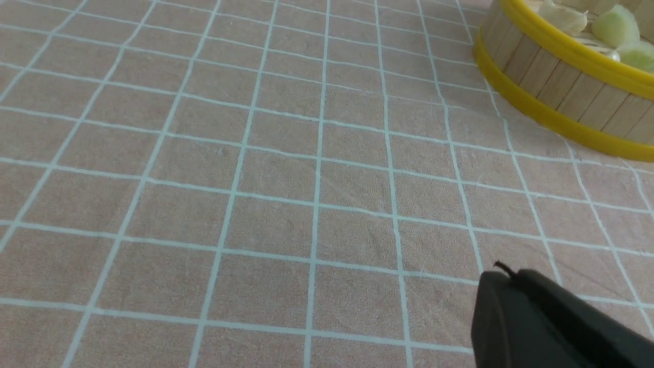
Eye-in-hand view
Any idea how far the steamer @ (557, 86) is from point (456, 304), in inches? Just the number. Don't guess: give "null" if it isn't shown. Answer: 8.2
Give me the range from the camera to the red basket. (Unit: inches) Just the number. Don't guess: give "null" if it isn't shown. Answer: null
